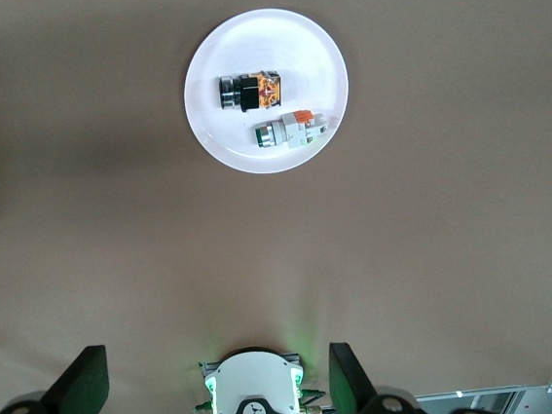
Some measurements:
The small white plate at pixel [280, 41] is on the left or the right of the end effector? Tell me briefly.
Right, as far as I can tell.
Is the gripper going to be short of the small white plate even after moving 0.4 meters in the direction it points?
Nope
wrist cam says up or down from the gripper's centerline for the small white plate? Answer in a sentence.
Camera frame says up.
